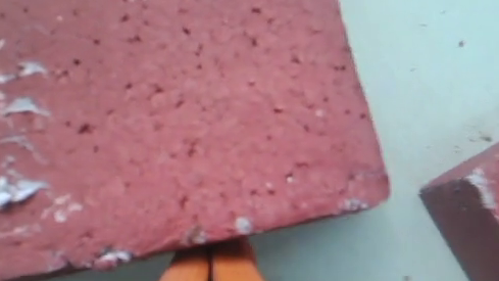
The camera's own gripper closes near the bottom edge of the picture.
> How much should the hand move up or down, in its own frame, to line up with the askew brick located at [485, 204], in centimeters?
down by 2.7 cm
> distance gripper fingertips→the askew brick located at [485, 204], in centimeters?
14.5 cm
